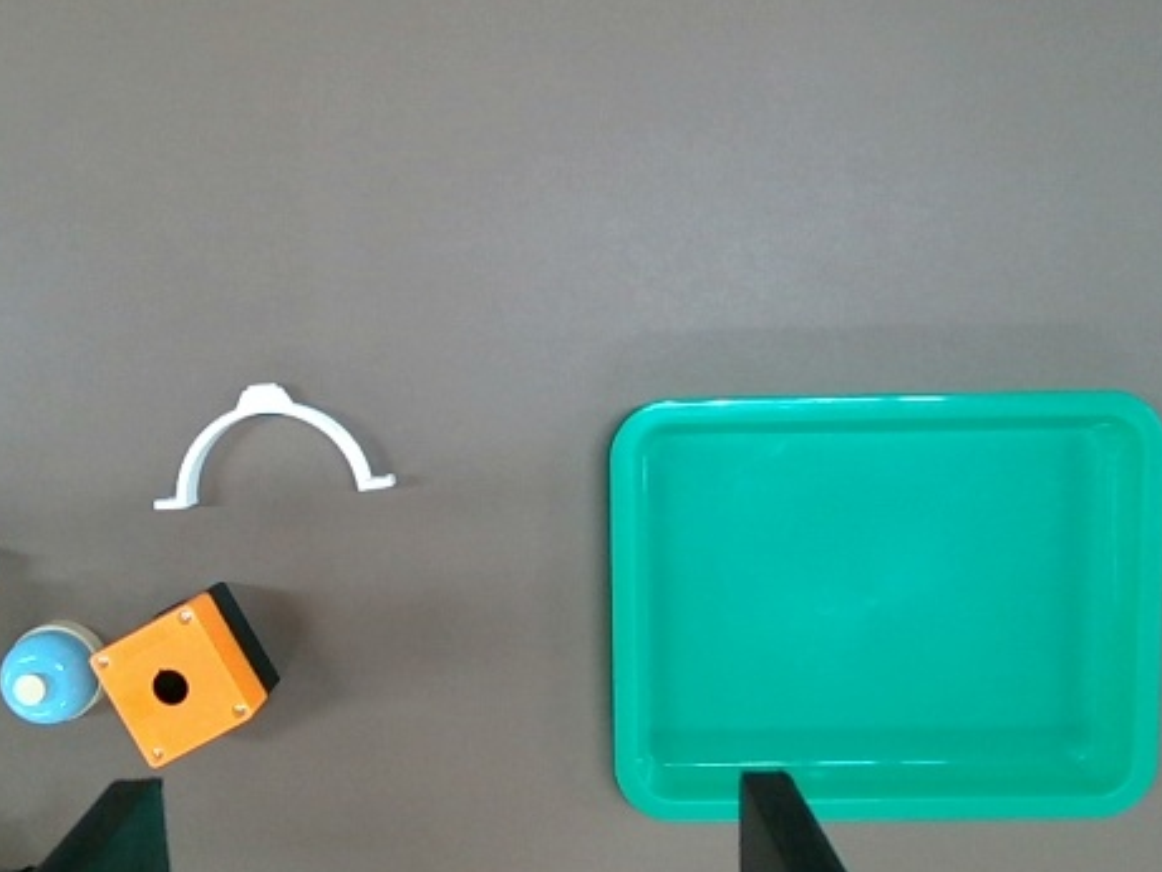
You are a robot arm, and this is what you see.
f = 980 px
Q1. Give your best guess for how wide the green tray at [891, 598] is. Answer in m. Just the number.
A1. 0.327

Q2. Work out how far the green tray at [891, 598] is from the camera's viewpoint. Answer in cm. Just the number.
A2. 61.3

